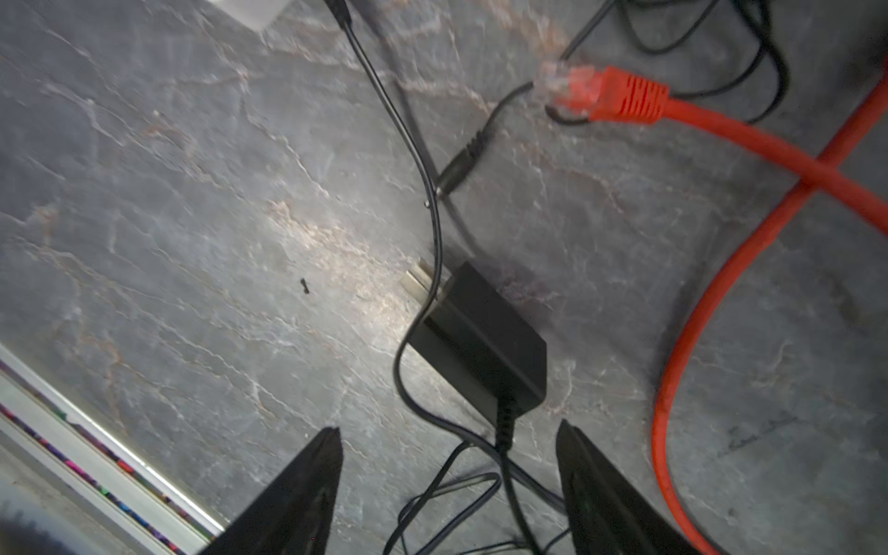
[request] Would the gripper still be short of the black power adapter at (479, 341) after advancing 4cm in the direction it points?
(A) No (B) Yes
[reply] (A)
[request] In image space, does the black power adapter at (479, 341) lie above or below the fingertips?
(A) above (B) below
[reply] (A)
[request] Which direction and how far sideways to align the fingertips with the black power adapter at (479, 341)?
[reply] Right: 1.2cm
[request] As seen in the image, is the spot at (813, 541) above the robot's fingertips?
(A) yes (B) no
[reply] (B)
